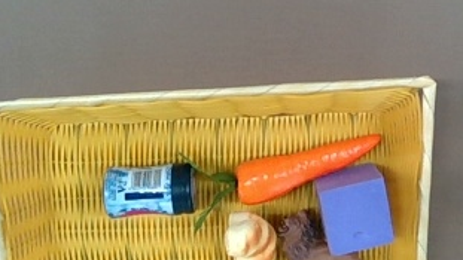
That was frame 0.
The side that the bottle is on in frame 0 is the left.
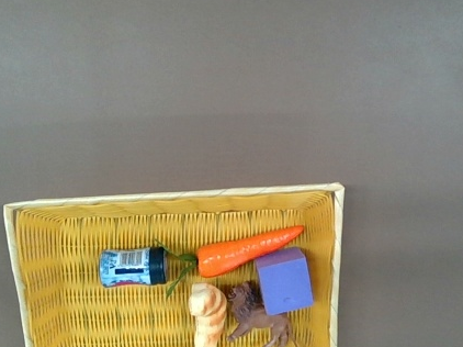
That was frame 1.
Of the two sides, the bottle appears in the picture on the left.
